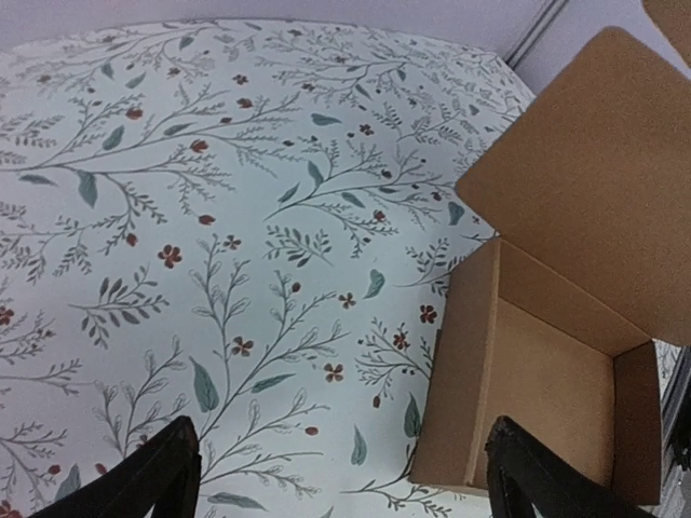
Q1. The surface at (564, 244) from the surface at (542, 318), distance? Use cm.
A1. 11.5 cm.

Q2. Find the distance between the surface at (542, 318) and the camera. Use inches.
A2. 12.8 in.

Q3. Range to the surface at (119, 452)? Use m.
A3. 0.164 m.

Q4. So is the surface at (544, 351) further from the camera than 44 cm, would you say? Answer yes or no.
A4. No.

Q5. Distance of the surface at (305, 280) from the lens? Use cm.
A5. 26.2 cm.

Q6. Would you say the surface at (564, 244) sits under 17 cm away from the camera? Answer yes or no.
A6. No.

